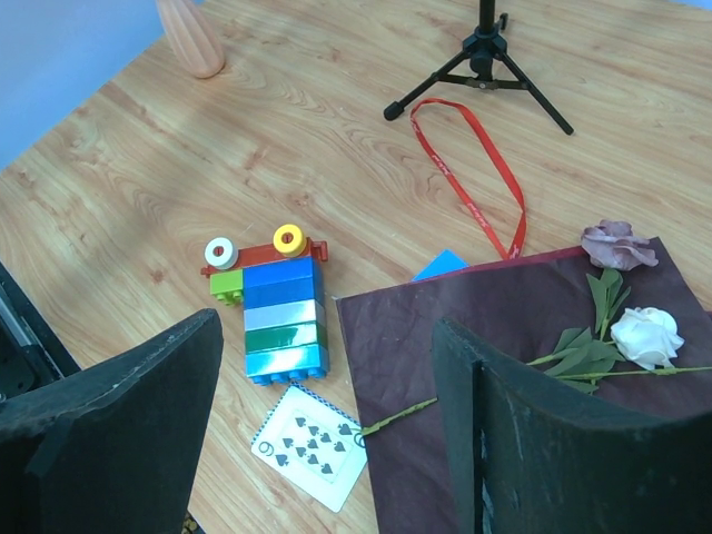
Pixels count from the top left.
Prompt: If you faced the camera, which of your ears, right or left, would be farther from the white rose at x=644, y=336?
Response: right

Prompt: Assuming grippers parked at each side edge of the image and the closer one picks things up, will the left gripper pick up the white rose at x=644, y=336?
Response: no

